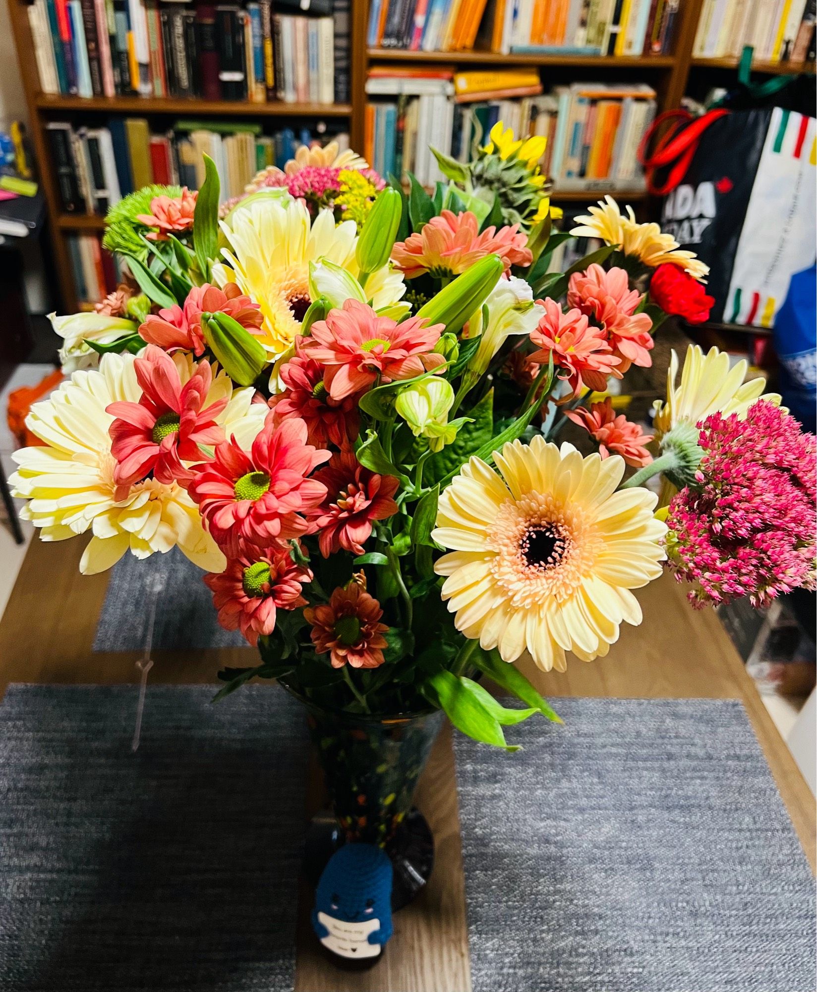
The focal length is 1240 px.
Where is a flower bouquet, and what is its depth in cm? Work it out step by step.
Pixel: (410, 446)
Edges: (71, 375), (809, 524)
Size in the image = sqrt((809 - 71)^2 + (524 - 375)^2) = 753 px
True size: about 43.1 cm
Depth = focal length * true size / size in the image = 1240 * 43.1 / 753 = 71.0 cm
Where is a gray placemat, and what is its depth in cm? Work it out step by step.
Pixel: (170, 607)
Edges: (105, 597), (242, 637)
Size in the image = sqrt((242 - 105)^2 + (637 - 597)^2) = 143 px
True size: about 13.2 cm
Depth = focal length * true size / size in the image = 1240 * 13.2 / 143 = 114.5 cm
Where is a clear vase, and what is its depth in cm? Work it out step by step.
Pixel: (374, 789)
Edges: (360, 714), (395, 908)
Size in the image = sqrt((395 - 360)^2 + (908 - 714)^2) = 197 px
True size: about 14.5 cm
Depth = focal length * true size / size in the image = 1240 * 14.5 / 197 = 91.3 cm
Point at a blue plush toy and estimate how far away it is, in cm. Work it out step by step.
Pixel: (354, 901)
Edges: (349, 958), (361, 844)
Size in the image = sqrt((361 - 349)^2 + (958 - 844)^2) = 115 px
True size: about 8.3 cm
Depth = focal length * true size / size in the image = 1240 * 8.3 / 115 = 89.5 cm
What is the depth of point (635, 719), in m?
1.086
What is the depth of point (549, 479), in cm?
68.8
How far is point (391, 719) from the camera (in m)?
0.822
